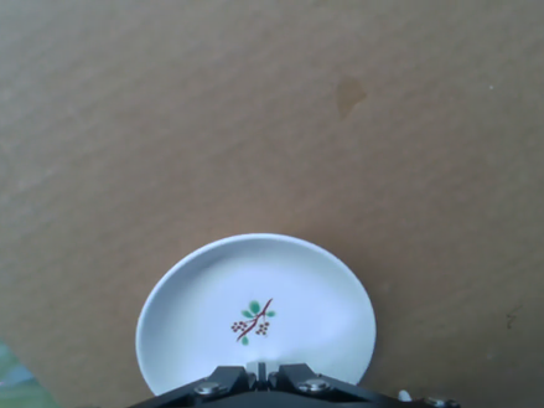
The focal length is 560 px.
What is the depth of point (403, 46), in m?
0.212
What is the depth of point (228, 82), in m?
0.212
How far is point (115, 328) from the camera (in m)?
0.254
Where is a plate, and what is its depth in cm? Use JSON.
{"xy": [262, 299], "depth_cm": 22.8}
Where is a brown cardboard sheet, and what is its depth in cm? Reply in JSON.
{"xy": [108, 132], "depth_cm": 21.6}
